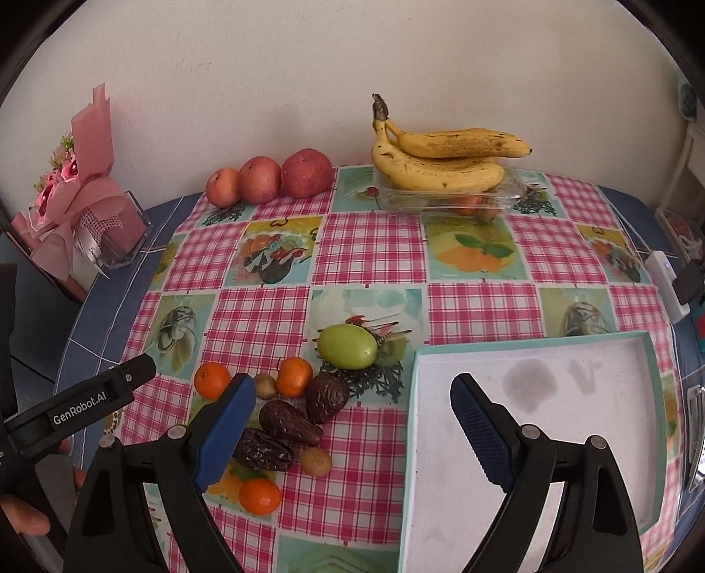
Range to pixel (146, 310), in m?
0.327
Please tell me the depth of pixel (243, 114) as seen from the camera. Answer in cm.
34.7
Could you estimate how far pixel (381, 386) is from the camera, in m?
0.229
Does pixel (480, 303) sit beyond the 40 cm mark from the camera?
no
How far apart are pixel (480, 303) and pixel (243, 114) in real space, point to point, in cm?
45.5
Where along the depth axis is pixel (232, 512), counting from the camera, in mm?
177
